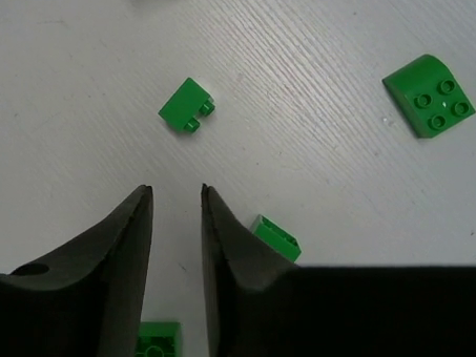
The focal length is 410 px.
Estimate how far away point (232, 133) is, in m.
0.295
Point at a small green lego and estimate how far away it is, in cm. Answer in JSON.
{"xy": [422, 88], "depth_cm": 26.0}
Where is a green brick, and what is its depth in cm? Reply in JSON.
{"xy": [264, 228], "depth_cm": 26.4}
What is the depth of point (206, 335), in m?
0.300
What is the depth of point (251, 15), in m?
0.291
